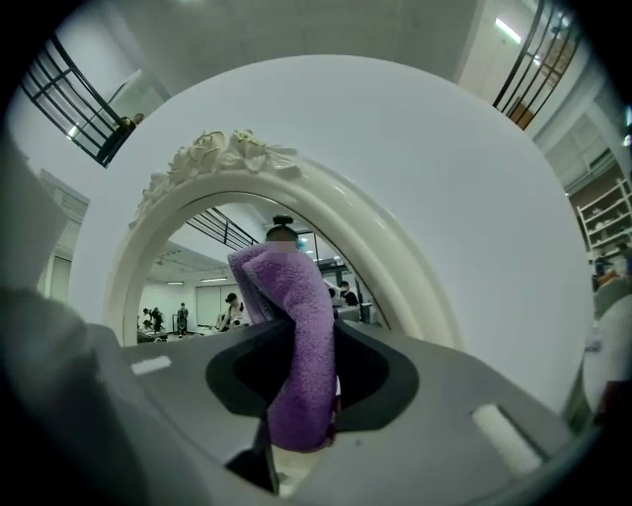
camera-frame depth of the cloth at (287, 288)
10.7 centimetres.
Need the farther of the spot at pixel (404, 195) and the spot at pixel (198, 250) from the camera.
The spot at pixel (198, 250).
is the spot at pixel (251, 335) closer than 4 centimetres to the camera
No.
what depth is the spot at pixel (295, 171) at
13.4 centimetres.
